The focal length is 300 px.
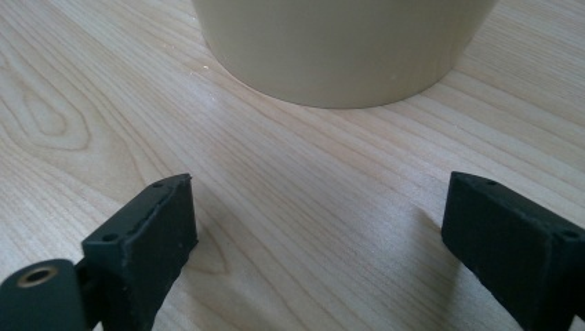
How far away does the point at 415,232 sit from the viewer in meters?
0.101

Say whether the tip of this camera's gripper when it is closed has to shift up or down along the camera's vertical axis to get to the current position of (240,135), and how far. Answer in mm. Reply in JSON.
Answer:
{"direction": "up", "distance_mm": 20}

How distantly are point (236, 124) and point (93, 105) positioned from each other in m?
0.063

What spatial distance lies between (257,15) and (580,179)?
13.0 cm

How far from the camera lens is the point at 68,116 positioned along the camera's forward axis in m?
0.124

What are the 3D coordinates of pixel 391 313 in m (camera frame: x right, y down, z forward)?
(0.030, 0.044, 0.089)

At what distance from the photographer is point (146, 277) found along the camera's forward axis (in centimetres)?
6.2

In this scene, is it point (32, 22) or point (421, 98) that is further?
point (32, 22)

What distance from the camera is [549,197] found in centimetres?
10.7

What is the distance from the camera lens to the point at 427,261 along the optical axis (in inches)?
3.79

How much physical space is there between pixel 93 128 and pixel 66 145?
1.1 centimetres

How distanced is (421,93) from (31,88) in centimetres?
17.2

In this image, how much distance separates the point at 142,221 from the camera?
0.064 meters

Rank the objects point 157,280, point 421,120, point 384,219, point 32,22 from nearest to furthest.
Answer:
1. point 157,280
2. point 384,219
3. point 421,120
4. point 32,22

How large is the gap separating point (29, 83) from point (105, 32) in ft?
0.137

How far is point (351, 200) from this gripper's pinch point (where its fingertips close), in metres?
0.014

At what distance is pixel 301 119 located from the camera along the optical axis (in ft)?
0.404

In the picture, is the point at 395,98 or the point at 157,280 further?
the point at 395,98

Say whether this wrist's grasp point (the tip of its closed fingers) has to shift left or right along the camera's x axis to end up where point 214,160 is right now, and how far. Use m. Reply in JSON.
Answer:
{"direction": "left", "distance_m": 0.038}

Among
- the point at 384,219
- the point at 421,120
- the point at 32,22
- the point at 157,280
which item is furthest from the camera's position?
the point at 32,22

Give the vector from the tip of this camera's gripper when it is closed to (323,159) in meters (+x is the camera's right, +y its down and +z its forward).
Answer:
(0.003, -0.011, 0.002)

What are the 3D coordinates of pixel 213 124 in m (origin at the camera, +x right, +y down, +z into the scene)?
(-0.032, -0.017, 0.122)

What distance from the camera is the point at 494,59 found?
0.140 m

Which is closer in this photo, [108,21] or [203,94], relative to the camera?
[203,94]

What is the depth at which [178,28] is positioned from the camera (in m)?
0.151

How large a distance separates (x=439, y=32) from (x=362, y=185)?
5.7 cm

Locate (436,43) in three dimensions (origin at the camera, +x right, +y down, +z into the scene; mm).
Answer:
(51, -43, 103)
